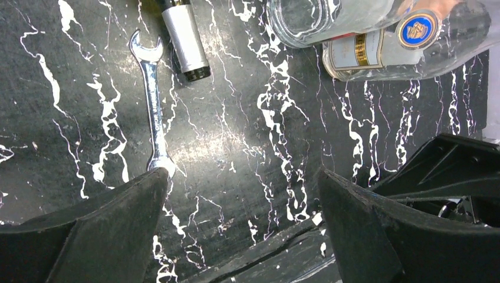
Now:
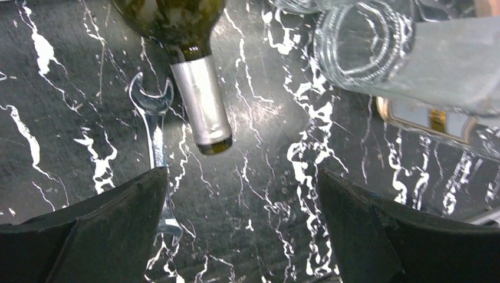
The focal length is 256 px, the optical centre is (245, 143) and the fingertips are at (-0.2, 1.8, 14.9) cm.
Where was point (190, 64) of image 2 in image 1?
[175, 8]
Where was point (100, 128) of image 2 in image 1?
[107, 75]
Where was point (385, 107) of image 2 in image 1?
[329, 61]
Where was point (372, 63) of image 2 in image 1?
[314, 27]
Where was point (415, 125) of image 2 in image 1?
[350, 68]
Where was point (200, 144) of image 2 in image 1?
[185, 72]
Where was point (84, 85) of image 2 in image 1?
[96, 40]
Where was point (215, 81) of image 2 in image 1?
[194, 24]
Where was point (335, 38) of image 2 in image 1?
[280, 6]
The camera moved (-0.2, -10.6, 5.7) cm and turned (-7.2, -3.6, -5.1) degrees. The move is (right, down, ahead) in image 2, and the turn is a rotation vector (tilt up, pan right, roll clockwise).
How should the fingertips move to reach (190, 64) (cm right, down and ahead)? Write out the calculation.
Match in image 1: (175, 8)
Lens distortion: small
Corrected for the turn = (175, 8) rotated by (7.2, 3.6, 5.1) degrees = (202, -39)
Shift in y = -39 - 64 = -103 px
Pixels from centre = -39 - 143 = -182 px
Depth = (focal length * move down - pixels from centre * move ahead) / shift = (256 * (-10.6) - (-182) * 5.7) / (-103) = (-2713.6 - (-1037.4)) / (-103) = -1676.2 / (-103) = 16.3 cm
Right of the camera = (x - centre x) * depth / focal length = (190 - 245) * 16.3 / 256 = -3.5 cm
Down from the camera = (y - centre y) * depth / focal length = (64 - 143) * 16.3 / 256 = -5.0 cm
Offset = (right, down, depth) - fingertips = (-3.5, -5.0, 16.3) - (-0.2, 1.8, 14.9) = (-3.3, -6.8, 1.4) cm
If I closed now, would that point be between the fingertips? no
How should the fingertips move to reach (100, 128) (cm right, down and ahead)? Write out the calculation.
Match in image 1: (107, 75)
Lens distortion: small
Corrected for the turn = (107, 75) rotated by (7.2, 3.6, 5.1) degrees = (129, 30)
Shift in y = 30 - 128 = -98 px
Pixels from centre = 30 - 143 = -113 px
Depth = (focal length * move down - pixels from centre * move ahead) / shift = (256 * (-10.6) - (-113) * 5.7) / (-98) = (-2713.6 - (-644.1)) / (-98) = -2069.5 / (-98) = 21.1 cm
Right of the camera: about -12.1 cm
Down from the camera: about -1.3 cm
Offset = (right, down, depth) - fingertips = (-12.1, -1.3, 21.1) - (-0.2, 1.8, 14.9) = (-11.9, -3.1, 6.2) cm
If I closed now, would that point be between the fingertips? no
